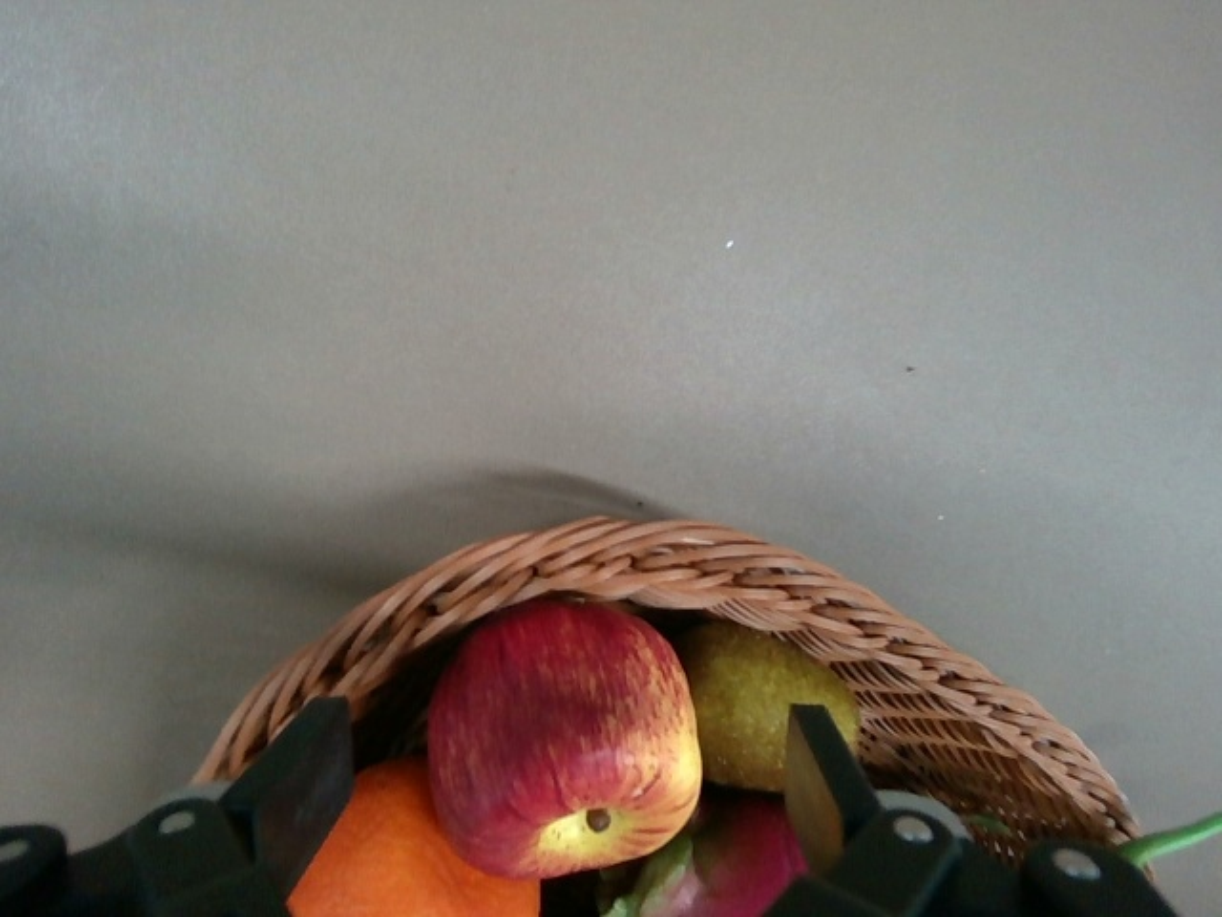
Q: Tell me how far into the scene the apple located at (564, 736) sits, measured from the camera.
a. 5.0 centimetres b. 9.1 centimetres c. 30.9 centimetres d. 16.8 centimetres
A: d
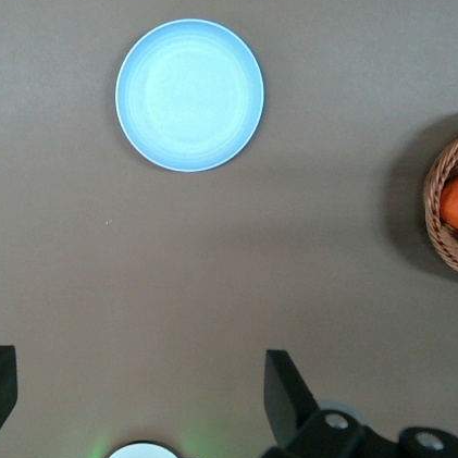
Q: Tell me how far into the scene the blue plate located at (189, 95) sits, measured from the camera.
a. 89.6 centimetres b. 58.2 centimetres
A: b
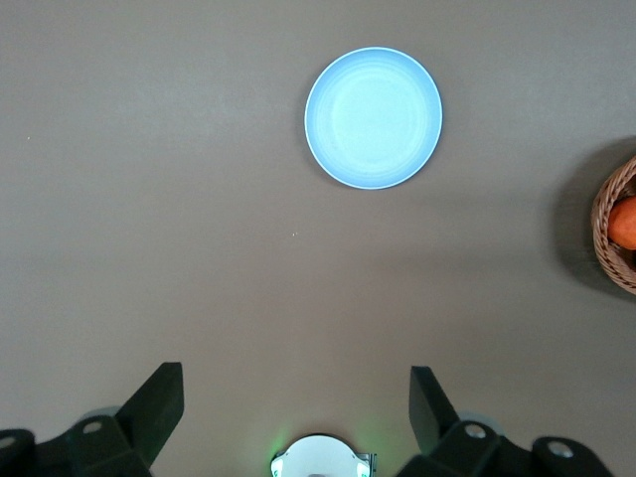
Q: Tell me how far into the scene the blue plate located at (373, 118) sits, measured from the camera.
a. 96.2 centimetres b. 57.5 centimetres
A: b
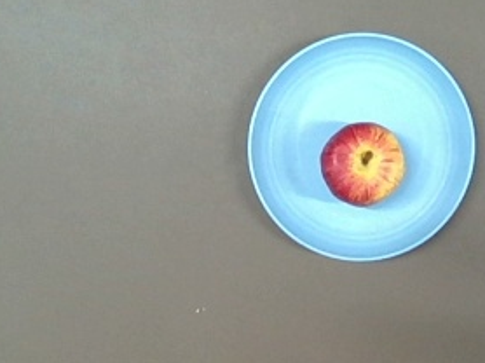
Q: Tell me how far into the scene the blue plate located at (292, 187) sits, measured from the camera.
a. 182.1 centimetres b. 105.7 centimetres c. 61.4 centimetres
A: c
